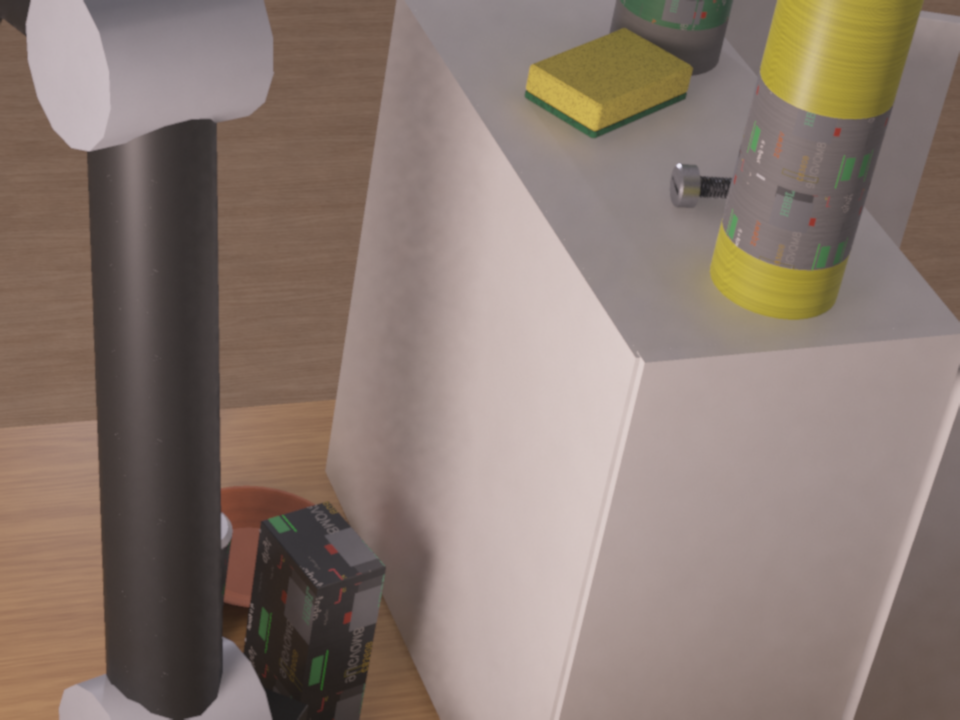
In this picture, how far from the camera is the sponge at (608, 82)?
179 centimetres

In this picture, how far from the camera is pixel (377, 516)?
207 centimetres

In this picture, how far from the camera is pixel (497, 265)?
177 centimetres

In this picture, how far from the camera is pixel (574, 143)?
177 centimetres

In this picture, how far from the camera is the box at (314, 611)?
184 centimetres

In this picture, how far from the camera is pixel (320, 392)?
358 centimetres

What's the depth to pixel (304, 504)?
212 centimetres

